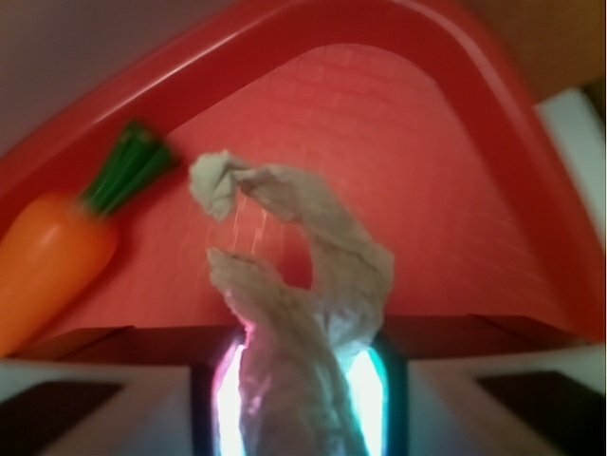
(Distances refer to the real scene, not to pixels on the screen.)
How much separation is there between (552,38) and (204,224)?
0.413ft

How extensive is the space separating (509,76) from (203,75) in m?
0.10

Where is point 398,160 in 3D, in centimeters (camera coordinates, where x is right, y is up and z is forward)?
(4.1, 2.7, 11.4)

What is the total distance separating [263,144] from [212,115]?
0.070 ft

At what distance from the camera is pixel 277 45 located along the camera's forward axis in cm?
10.8

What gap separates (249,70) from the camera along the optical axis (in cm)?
11.0

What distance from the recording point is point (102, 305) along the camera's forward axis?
0.11m

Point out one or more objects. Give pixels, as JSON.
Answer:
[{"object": "white paper", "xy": [303, 313]}]

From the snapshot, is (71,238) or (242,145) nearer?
(71,238)

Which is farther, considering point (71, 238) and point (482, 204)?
point (482, 204)

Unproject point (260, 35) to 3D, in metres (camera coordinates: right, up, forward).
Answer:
(-0.009, 0.066, 0.103)

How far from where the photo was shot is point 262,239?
0.358 ft

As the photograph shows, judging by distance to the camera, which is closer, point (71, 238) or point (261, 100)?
point (71, 238)

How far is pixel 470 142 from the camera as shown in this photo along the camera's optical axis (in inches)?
4.53

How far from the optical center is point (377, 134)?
115 millimetres

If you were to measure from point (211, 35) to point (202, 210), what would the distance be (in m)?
0.06

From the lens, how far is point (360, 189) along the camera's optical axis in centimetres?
11.4

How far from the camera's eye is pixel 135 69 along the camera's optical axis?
0.325 feet
